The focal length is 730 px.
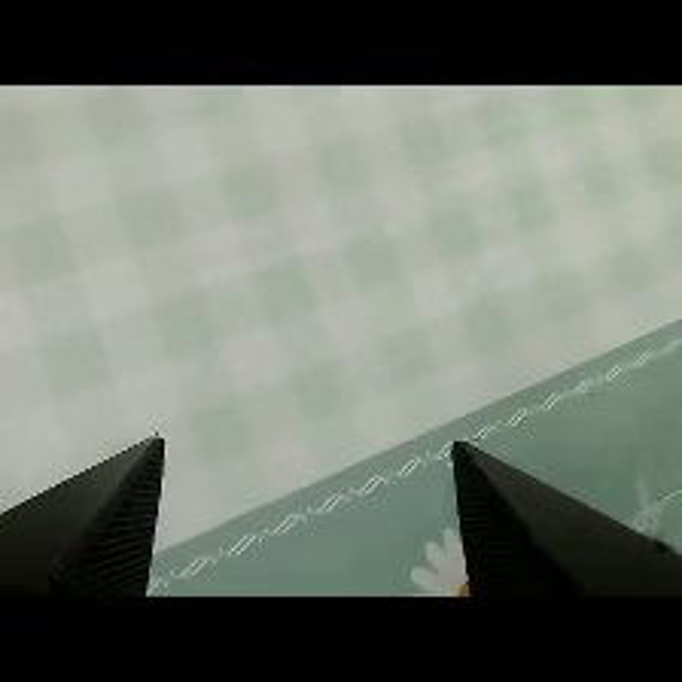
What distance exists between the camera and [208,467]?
51.8 centimetres

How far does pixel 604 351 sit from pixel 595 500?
5.09 inches

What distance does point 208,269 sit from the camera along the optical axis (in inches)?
21.26

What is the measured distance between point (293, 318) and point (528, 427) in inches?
8.52

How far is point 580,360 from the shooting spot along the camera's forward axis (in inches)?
24.77

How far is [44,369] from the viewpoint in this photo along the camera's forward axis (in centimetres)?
49.4

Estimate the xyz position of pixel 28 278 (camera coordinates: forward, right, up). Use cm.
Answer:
(50.0, -19.7, 5.1)

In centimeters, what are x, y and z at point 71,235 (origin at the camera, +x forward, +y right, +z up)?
(51.3, -17.3, 8.2)

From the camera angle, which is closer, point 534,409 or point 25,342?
point 25,342

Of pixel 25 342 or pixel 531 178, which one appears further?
pixel 531 178

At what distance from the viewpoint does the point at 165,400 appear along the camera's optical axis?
51.6 cm

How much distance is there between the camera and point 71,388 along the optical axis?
0.498 m

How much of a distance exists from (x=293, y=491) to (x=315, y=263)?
17.5 cm

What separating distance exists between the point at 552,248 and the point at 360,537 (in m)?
0.303

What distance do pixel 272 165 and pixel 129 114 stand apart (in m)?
0.112

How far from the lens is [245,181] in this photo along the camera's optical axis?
1.831ft

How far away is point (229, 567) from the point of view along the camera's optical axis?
1.671 feet

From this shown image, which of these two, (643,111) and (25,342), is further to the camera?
(643,111)

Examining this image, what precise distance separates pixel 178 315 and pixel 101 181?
0.110 m

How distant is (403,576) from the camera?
0.547 metres

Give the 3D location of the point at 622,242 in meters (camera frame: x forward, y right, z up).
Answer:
(0.665, 0.277, 0.101)
